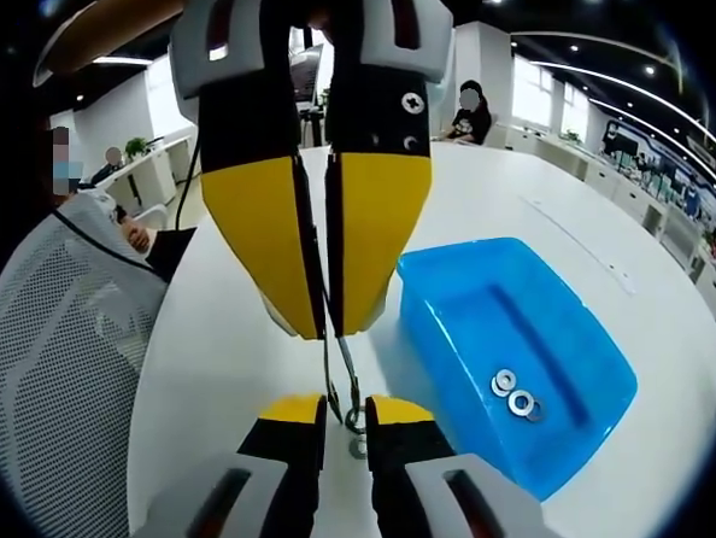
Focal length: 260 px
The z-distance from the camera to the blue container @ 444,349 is 0.13 m.
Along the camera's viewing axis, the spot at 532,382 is 0.14 m out.
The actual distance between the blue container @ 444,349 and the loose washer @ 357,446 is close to 0.07 m.
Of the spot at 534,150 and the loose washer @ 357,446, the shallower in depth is the loose washer @ 357,446.
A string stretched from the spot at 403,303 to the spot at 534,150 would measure 3.22 m.
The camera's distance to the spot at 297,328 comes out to 0.07 m.
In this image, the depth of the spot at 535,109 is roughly 3.23 m.
